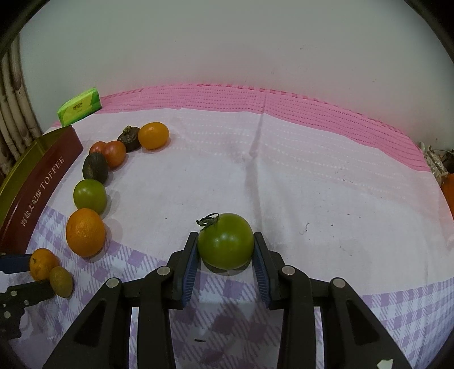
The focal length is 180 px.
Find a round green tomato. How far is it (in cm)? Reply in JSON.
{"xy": [226, 242], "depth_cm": 9.5}
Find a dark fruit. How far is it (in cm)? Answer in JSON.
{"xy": [95, 168], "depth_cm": 14.6}
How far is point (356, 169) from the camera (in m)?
0.181
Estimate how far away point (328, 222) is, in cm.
13.4
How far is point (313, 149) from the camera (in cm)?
20.3
